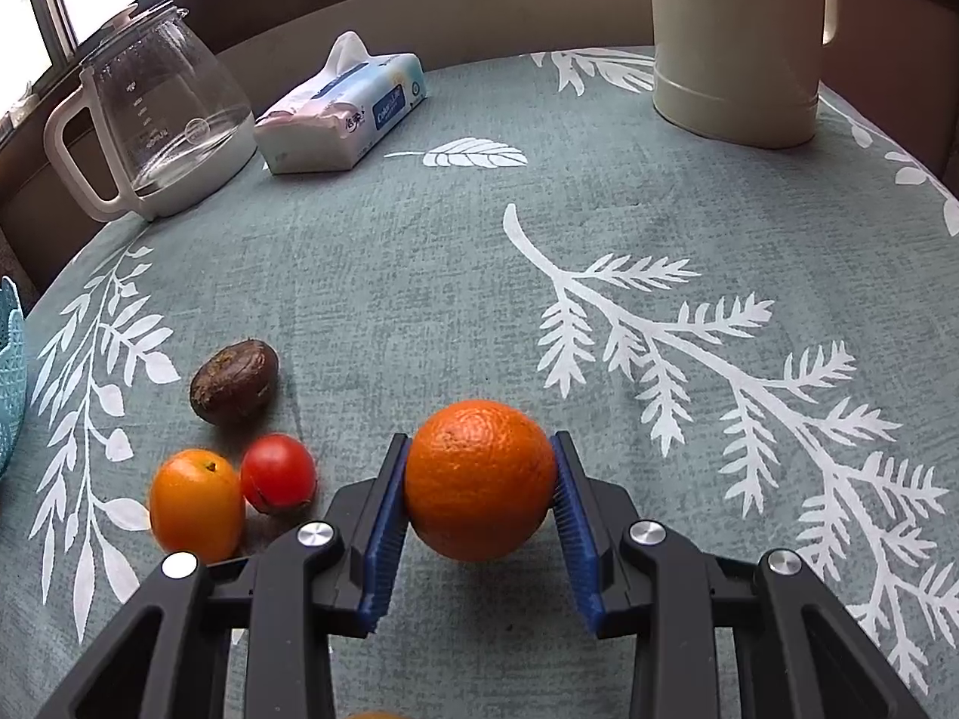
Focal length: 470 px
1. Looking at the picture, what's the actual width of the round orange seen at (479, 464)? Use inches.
1.3 inches, roughly.
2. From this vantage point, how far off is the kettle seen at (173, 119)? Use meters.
Roughly 0.323 meters from the viewpoint.
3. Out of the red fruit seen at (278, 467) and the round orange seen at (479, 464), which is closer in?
The round orange is nearer.
